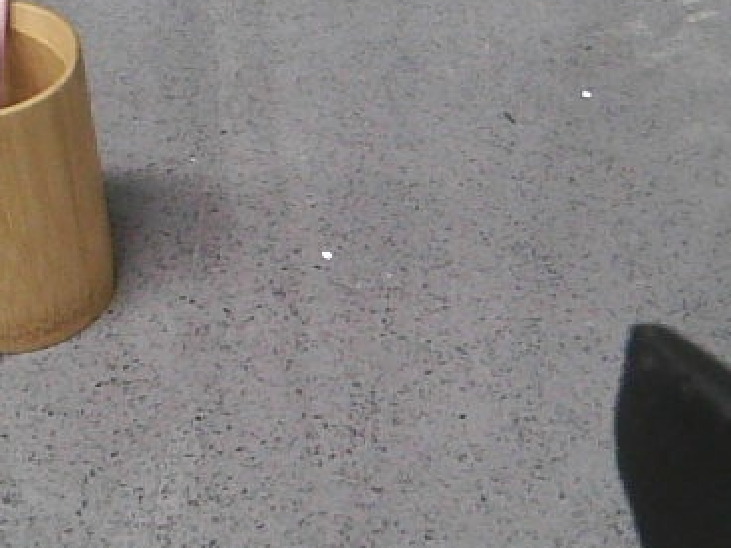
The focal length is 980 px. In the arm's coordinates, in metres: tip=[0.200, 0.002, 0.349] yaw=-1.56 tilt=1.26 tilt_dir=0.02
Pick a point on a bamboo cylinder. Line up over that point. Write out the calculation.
Bamboo cylinder: pixel (4, 199)
Where the gripper would land: below the image
Gap right in the image: about -0.116 m
Gap up in the image: about 0.197 m
Image right, in the arm's axes = (cos(yaw), sin(yaw)) = (cos(-1.56), sin(-1.56)) = (0.011, -1.000)
Image up, in the arm's axes = (-sin(yaw), cos(yaw)) = (1.000, 0.011)
Move = gap right * image right + gap up * image up = -0.116 * (0.011, -1.000) + 0.197 * (1.000, 0.011) = (0.196, 0.118) m
Target = tip + move = (0.200, 0.002) + (0.196, 0.118) = (0.396, 0.120) m
Length of the move = sqrt(0.196^2 + 0.118^2) = 0.229 m
Lined up before moving (within 0.02 m)? 0.229 >= 0.02, so no
